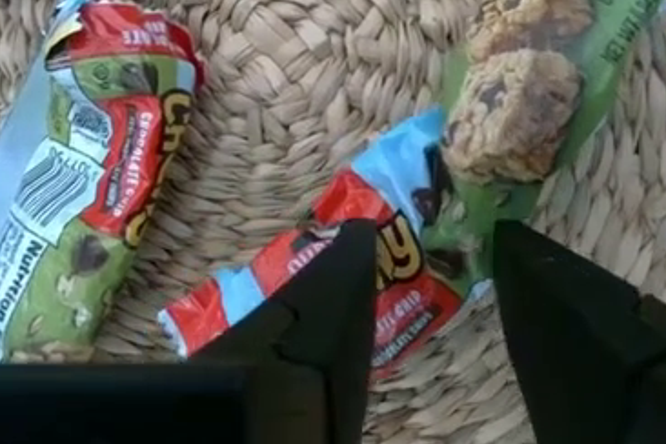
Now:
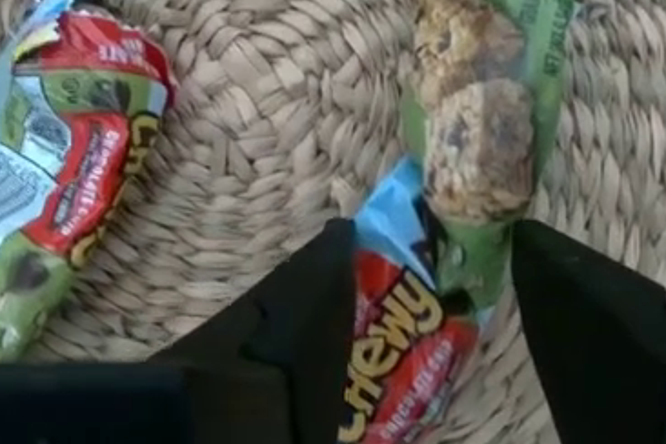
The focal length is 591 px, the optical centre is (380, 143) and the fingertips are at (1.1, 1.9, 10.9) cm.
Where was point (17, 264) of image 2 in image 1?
[78, 248]
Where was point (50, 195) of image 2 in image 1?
[99, 181]
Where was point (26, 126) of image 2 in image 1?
[70, 119]
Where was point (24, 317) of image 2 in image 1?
[92, 296]
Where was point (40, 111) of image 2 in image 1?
[80, 103]
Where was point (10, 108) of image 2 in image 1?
[53, 104]
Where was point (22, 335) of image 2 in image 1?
[93, 314]
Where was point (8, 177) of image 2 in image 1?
[61, 170]
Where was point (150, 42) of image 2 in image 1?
[174, 23]
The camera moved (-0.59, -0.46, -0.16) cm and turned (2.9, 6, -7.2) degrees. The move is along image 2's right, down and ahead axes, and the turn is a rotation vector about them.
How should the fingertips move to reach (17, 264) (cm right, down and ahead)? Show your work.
Match in image 1: (78, 248)
Lens distortion: small
With the camera's turn undone = (78, 248) rotated by (-2.9, -6, 7.2) degrees = (-22, 241)
Parallax in x = -22 − 17 = -39 px
Pixels from centre = -22 − 380 = -402 px
Depth = (focal length × move right − pixels from centre × move ahead) ÷ parallax = (591 × (-0.59) − (-402) × (-0.16)) ÷ (-39) = (-348.69 − 64.32) ÷ (-39) = -413.01 ÷ (-39) = 10.6 cm
Right of the camera = (x − centre x) × depth ÷ focal length = (17 − 380) × 10.6 ÷ 591 = -6.5 cm
Down from the camera = (y − centre y) × depth ÷ focal length = (264 − 143) × 10.6 ÷ 591 = 2.2 cm
Offset = (right, down, depth) − fingertips = (-6.5, 2.2, 10.6) − (1.1, 1.9, 10.9) = (-7.6, 0.3, -0.3) cm
Would the fingertips close on that exact spot? no
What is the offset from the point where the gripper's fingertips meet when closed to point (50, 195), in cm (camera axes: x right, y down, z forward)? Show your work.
Match in image 1: (99, 181)
Lens distortion: small
With the camera's turn undone = (99, 181) rotated by (-2.9, -6, 7.2) degrees = (13, 172)
Parallax in x = 13 − 50 = -37 px
Pixels from centre = 13 − 380 = -367 px
Depth = (focal length × move right − pixels from centre × move ahead) ÷ parallax = (591 × (-0.59) − (-367) × (-0.16)) ÷ (-37) = (-348.69 − 58.72) ÷ (-37) = -407.41 ÷ (-37) = 11.0 cm
Right of the camera = (x − centre x) × depth ÷ focal length = (50 − 380) × 11.0 ÷ 591 = -6.1 cm
Down from the camera = (y − centre y) × depth ÷ focal length = (195 − 143) × 11.0 ÷ 591 = 1.0 cm
Offset = (right, down, depth) − fingertips = (-6.1, 1.0, 11.0) − (1.1, 1.9, 10.9) = (-7.2, -0.9, 0.1) cm
Would the fingertips close on that exact spot? no
